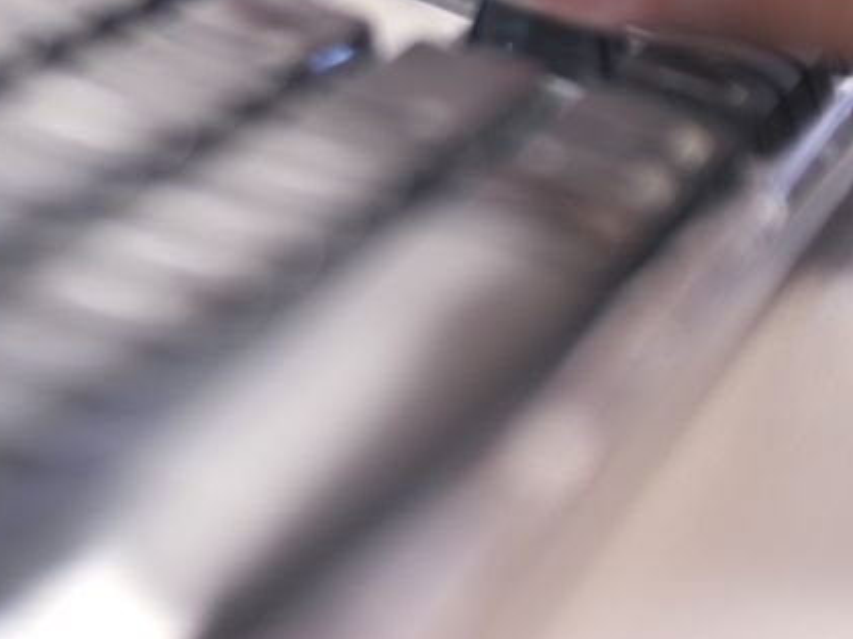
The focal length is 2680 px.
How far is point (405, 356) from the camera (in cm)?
19.8
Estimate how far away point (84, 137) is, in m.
0.207
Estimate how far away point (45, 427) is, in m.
0.179
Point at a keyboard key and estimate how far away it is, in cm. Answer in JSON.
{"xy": [611, 180], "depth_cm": 21.8}
